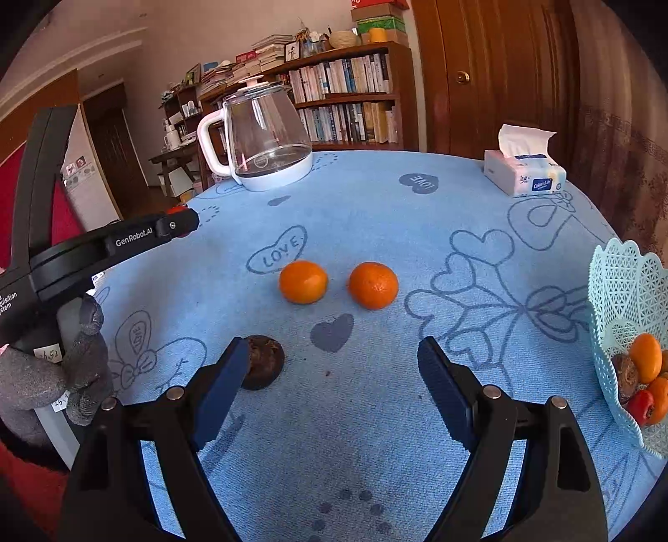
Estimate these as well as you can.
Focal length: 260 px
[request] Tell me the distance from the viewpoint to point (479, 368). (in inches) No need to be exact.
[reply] ~6 inches
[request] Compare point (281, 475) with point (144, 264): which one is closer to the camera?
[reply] point (281, 475)
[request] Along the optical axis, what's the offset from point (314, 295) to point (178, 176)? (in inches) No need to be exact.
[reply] ~93 inches
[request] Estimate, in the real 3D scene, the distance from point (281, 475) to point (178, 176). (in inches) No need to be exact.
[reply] ~131 inches
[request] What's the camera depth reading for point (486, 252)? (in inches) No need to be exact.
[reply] ~9 inches
